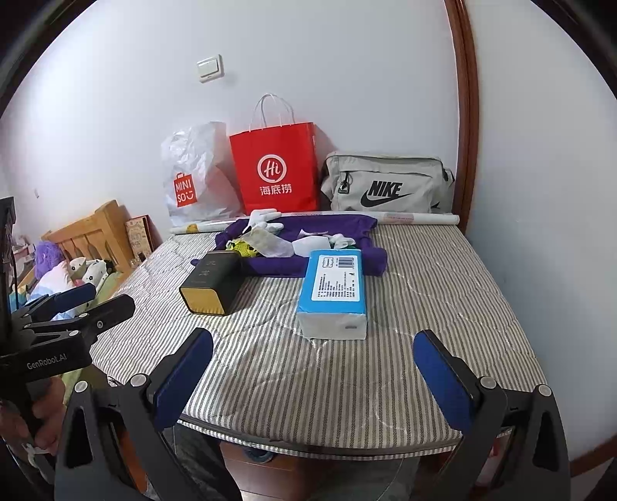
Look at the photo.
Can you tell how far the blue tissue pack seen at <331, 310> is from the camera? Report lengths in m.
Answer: It's 0.294 m away.
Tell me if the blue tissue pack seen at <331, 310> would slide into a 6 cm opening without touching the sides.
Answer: No
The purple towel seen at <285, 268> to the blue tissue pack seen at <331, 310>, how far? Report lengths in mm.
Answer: Estimated: 180 mm.
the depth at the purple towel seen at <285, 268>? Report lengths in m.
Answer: 0.451 m, roughly.
